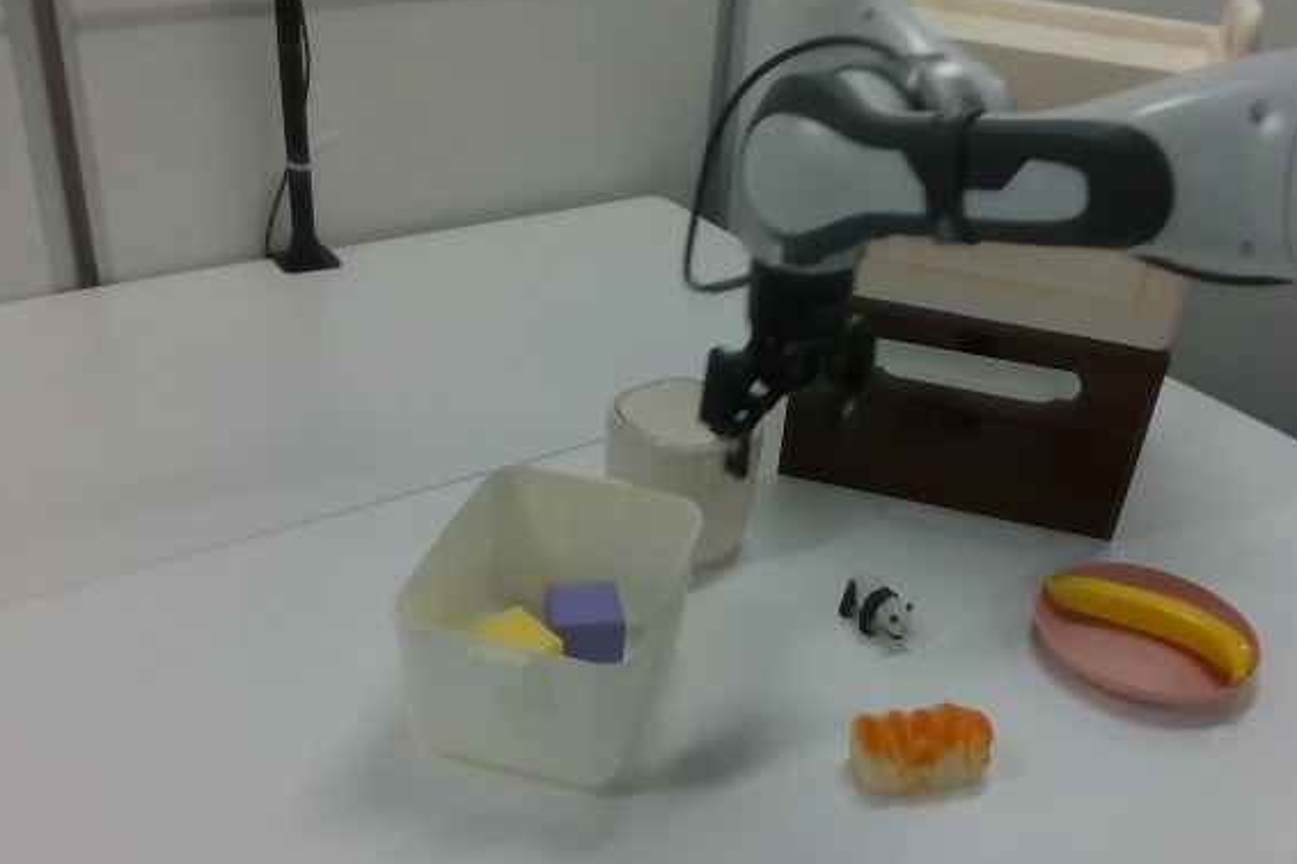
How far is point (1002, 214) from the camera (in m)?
0.705
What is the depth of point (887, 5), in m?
0.837
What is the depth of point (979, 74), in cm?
82.3
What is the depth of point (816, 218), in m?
0.776
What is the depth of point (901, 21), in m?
0.834
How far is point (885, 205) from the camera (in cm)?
74.7
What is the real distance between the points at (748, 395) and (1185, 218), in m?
0.392
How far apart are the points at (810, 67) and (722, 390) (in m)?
0.226
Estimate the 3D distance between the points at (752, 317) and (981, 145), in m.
0.299
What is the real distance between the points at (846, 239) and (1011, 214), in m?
0.108
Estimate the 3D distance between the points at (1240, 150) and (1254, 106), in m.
0.020
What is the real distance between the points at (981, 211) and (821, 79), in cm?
13.4
